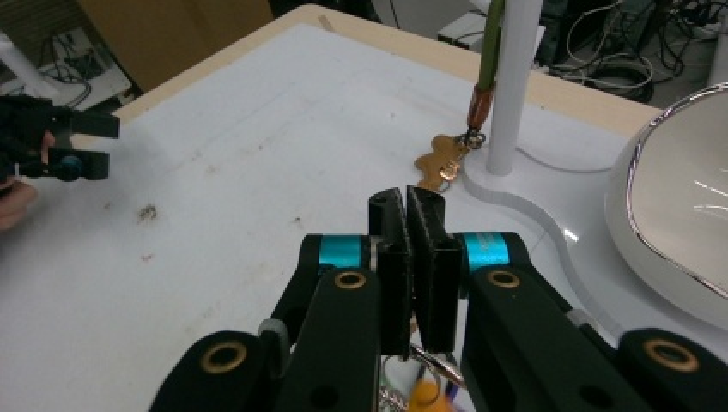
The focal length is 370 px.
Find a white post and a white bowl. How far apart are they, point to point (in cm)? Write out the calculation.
White post: pixel (509, 88), depth ≈ 24.7 cm
White bowl: pixel (668, 179), depth ≈ 22.8 cm
Difference in the image plane ≈ 11.0 cm
Depth difference = 24.7 - 22.8 = 1.9 cm
Straight-line distance = sqrt(difference in the image plane^2 + depth difference^2) = sqrt(11.0^2 + 1.9^2) = 11.2 cm
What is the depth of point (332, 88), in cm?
44.6
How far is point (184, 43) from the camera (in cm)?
169.7
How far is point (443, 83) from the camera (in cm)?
41.7
